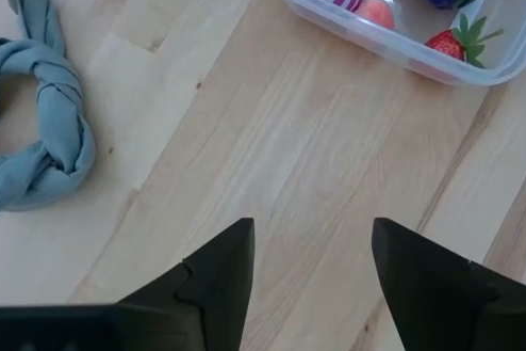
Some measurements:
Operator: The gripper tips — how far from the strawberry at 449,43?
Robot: about 0.176 meters
